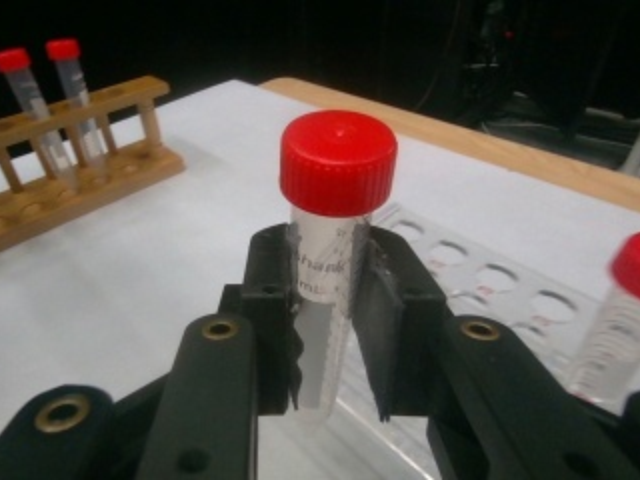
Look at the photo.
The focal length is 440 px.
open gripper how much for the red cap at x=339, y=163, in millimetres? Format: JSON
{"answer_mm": 16}
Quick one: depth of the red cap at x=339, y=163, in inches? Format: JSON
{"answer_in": 2.3}
